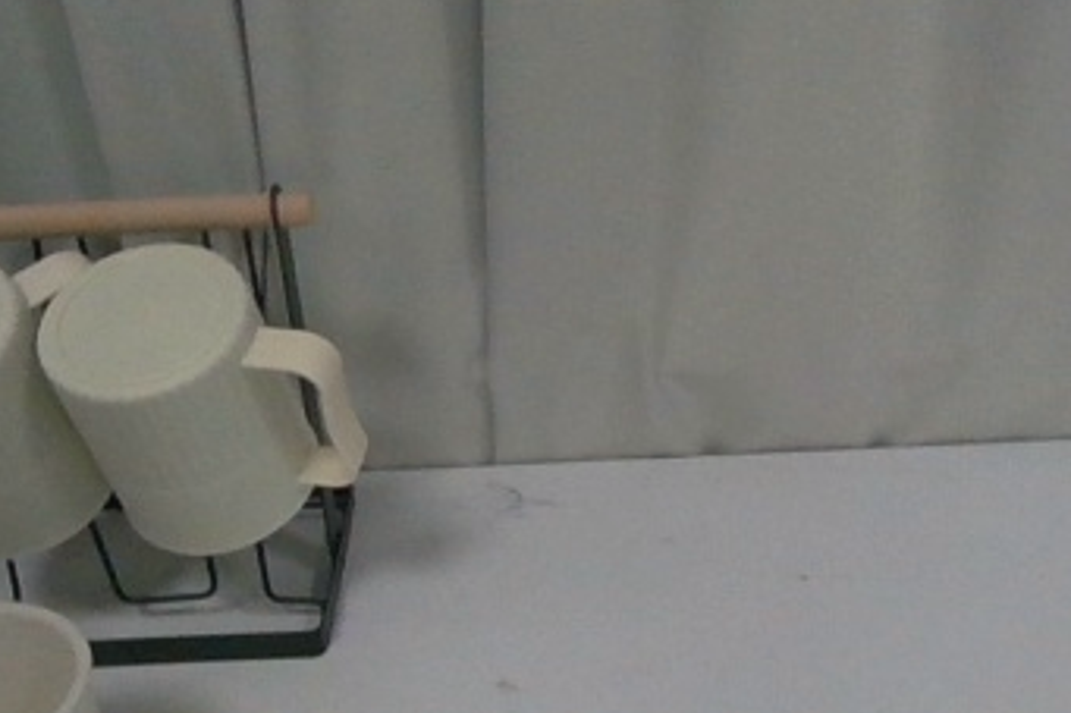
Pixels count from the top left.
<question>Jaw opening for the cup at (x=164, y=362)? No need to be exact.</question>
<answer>around 9 centimeters</answer>
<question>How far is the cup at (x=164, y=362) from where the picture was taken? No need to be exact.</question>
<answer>around 42 centimeters</answer>
